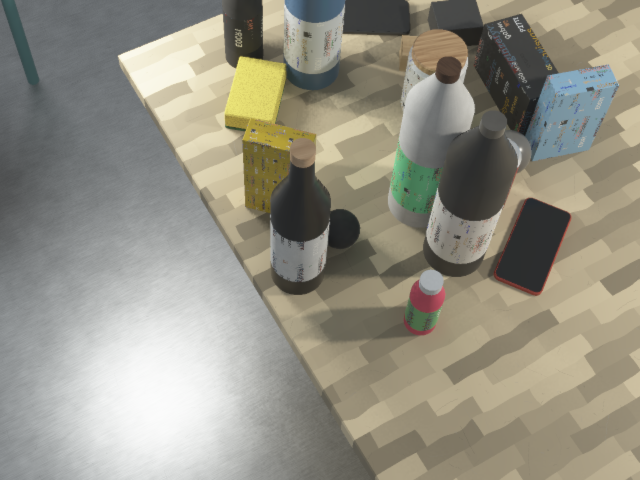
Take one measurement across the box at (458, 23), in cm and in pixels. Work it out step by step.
Physical size ≈ 8.6 cm
Edges: (428, 23), (482, 23)
Apparent size = 482 − 428 = 54 px
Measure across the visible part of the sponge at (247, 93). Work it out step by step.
Physical size ≈ 7.7 cm
Edges: (230, 90), (280, 101)
Apparent size = √((280 − 230)² + (101 − 90)²) = 51 px
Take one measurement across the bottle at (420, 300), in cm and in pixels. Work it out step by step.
Physical size ≈ 4.2 cm
Edges: (409, 297), (441, 307)
Apparent size = √((441 − 409)² + (307 − 297)²) = 34 px
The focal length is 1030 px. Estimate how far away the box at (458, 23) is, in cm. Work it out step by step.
Depth = focal length × physical size / apparent size = 1030 × 8.6 / 54 = 164.0 cm
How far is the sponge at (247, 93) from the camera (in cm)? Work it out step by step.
Depth = focal length × physical size / apparent size = 1030 × 7.7 / 51 = 155.5 cm
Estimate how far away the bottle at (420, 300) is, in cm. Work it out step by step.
Depth = focal length × physical size / apparent size = 1030 × 4.2 / 34 = 127.2 cm
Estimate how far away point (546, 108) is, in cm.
145.6
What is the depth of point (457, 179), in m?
1.253
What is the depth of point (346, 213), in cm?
142.9
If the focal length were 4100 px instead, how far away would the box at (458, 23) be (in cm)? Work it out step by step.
Depth = focal length × physical size / apparent size = 4100 × 8.6 / 54 = 653.0 cm
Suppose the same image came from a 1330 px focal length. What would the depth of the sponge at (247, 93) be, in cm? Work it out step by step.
Depth = focal length × physical size / apparent size = 1330 × 7.7 / 51 = 200.8 cm
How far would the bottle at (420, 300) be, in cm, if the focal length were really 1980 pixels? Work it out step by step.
Depth = focal length × physical size / apparent size = 1980 × 4.2 / 34 = 244.6 cm
